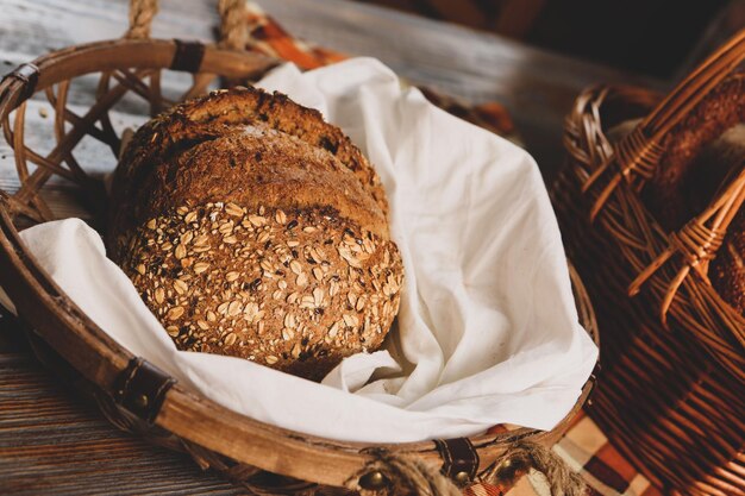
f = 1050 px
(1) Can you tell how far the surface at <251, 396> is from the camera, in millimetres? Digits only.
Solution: 578
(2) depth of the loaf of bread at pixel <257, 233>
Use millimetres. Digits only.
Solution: 654
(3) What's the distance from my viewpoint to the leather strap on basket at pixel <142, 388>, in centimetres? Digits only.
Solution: 54.2
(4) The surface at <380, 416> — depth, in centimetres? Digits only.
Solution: 58.6
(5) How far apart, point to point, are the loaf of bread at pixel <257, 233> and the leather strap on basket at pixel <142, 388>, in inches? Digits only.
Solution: 5.8
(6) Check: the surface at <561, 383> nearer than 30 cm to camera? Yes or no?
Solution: no
